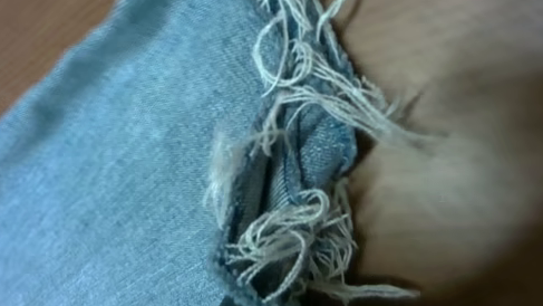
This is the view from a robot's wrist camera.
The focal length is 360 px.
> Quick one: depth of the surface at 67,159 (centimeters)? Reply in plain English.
It's about 14.3 cm away.
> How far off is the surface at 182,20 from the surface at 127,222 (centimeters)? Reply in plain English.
Looks like 7.0 cm.
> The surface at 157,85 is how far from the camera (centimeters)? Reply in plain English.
I'd estimate 11.7 cm.
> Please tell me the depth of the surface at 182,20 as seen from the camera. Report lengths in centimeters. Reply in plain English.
11.0 cm.
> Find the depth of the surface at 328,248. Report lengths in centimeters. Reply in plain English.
8.8 cm, roughly.
